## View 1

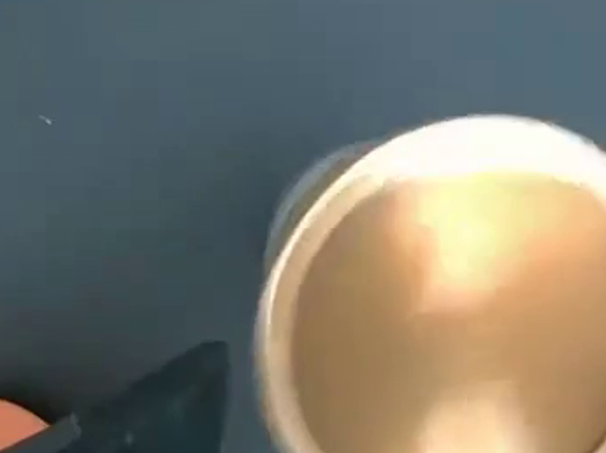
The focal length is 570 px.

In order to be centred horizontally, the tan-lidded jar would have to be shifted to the left.
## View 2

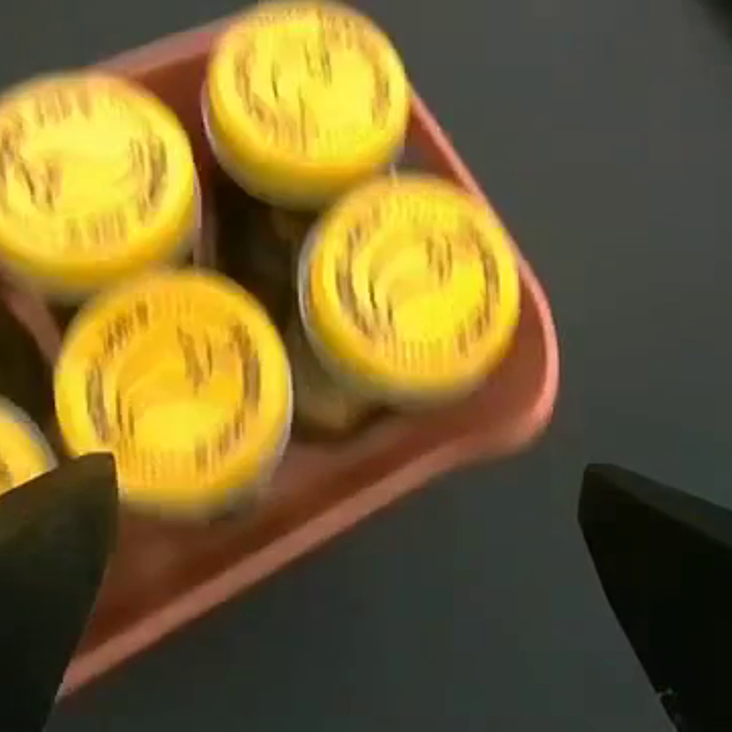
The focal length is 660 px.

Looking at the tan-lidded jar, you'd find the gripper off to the right in this shot.
